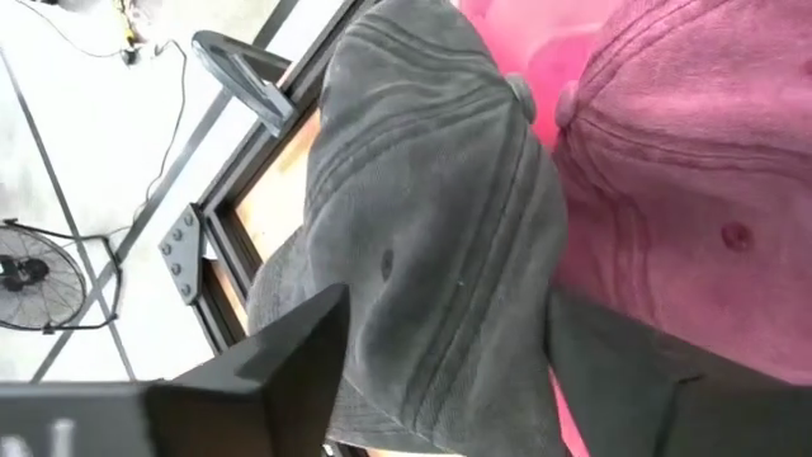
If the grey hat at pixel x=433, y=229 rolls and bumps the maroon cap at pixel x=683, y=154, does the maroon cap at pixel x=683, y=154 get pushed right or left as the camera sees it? right
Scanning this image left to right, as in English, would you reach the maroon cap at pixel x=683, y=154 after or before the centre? after
